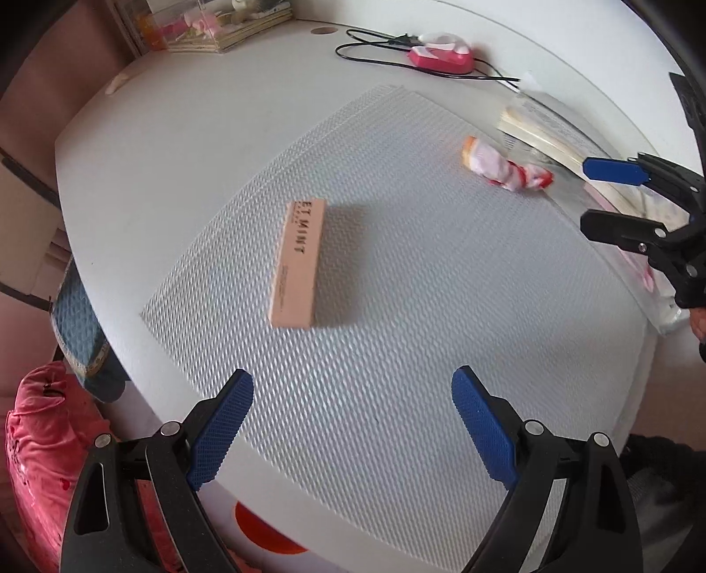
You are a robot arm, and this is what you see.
**Question:** farther from camera: the point at (245, 158) than the point at (343, 372)?
A. No B. Yes
**Answer:** B

**Question:** What depth does the camera see the point at (537, 223) at?
A. 10.0 cm B. 19.3 cm C. 5.2 cm
**Answer:** B

**Question:** Pick the farther one: the point at (392, 183) or the point at (482, 330).
A. the point at (392, 183) B. the point at (482, 330)
**Answer:** A

**Question:** Give me the direct distance from the point at (343, 372) to the point at (392, 183).
A. 25.4 cm B. 8.6 cm C. 14.8 cm D. 5.0 cm
**Answer:** C

**Question:** depth of the point at (189, 163)
A. 9.5 cm B. 21.5 cm C. 14.3 cm D. 6.3 cm
**Answer:** B

